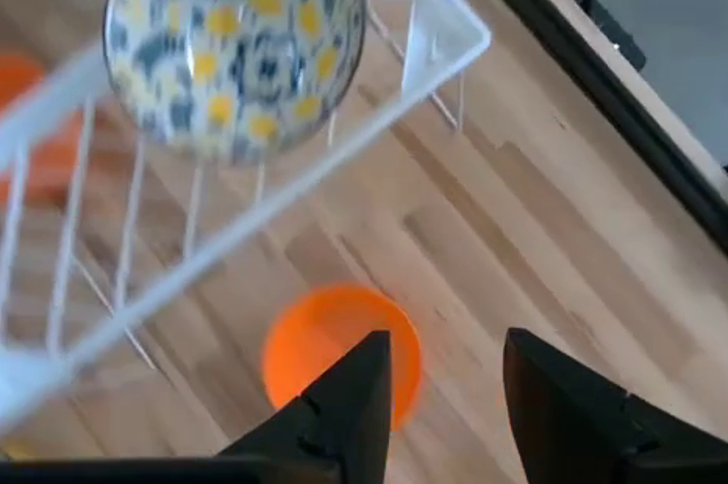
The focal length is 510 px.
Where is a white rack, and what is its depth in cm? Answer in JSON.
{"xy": [5, 370], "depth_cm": 28.3}
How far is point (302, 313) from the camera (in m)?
0.403
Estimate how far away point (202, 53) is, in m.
0.256
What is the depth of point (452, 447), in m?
0.406
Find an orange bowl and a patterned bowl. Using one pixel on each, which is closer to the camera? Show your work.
Orange bowl: pixel (321, 327), depth ~ 41.0 cm
Patterned bowl: pixel (233, 52), depth ~ 26.4 cm
Compare the depths: 26.4 < 41.0
Closer: patterned bowl
